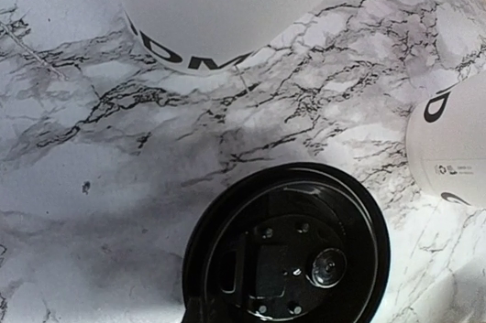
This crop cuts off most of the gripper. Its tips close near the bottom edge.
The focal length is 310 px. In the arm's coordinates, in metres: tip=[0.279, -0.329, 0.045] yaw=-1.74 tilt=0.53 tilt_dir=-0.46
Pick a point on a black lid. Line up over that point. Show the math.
Black lid: pixel (291, 247)
Going straight down, the gripper lands at: (202, 298)
Offset right in the image ≈ 0.036 m
Offset up in the image ≈ 0.015 m
Image right, in the arm's axes = (cos(yaw), sin(yaw)) = (cos(-1.74), sin(-1.74)) = (-0.168, -0.986)
Image up, in the arm's axes = (-sin(yaw), cos(yaw)) = (0.986, -0.168)
Move = offset right × image right + offset up × image up = 0.036 × (-0.168, -0.986) + 0.015 × (0.986, -0.168) = (0.009, -0.038) m
Goal = tip + move = (0.279, -0.329) + (0.009, -0.038) = (0.288, -0.367) m
Length of the move = √(0.009² + (-0.038)²) = 0.039 m
Lined up before moving (within 0.02 m)? 0.039 ≥ 0.02, so no
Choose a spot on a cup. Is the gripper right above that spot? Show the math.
Cup: pixel (449, 127)
Going straight down, the gripper lands at: (202, 298)
Offset right in the image ≈ 0.117 m
Offset up in the image ≈ 0.063 m
Image right, in the arm's axes = (cos(yaw), sin(yaw)) = (cos(-1.74), sin(-1.74)) = (-0.168, -0.986)
Image up, in the arm's axes = (-sin(yaw), cos(yaw)) = (0.986, -0.168)
Move = offset right × image right + offset up × image up = 0.117 × (-0.168, -0.986) + 0.063 × (0.986, -0.168) = (0.042, -0.126) m
Goal = tip + move = (0.279, -0.329) + (0.042, -0.126) = (0.321, -0.455) m
Length of the move = √(0.042² + (-0.126)²) = 0.133 m
Lined up (within 0.02 m)? 0.133 ≥ 0.02, so no
